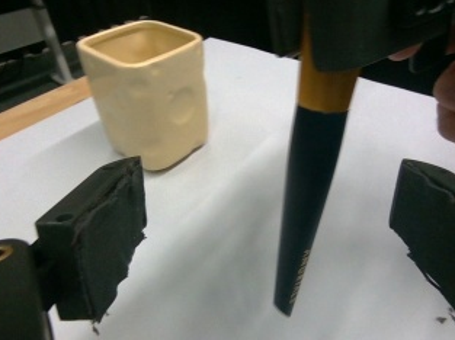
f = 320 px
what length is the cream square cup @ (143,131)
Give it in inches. Looks like 5 inches.
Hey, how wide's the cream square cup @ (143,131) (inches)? About 4 inches across.
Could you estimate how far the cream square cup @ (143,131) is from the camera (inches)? 10 inches, roughly.
